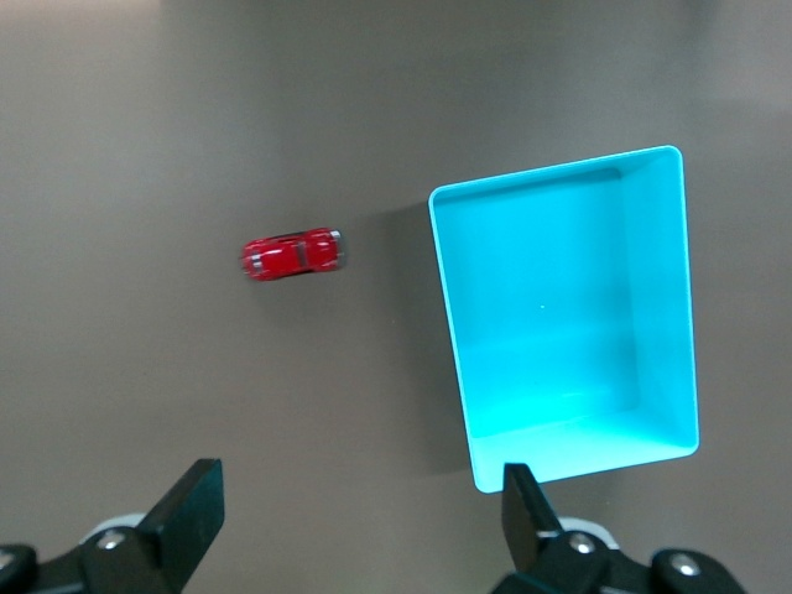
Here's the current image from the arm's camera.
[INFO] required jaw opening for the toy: 0.039 meters
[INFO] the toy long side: 0.101 meters
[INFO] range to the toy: 0.470 meters
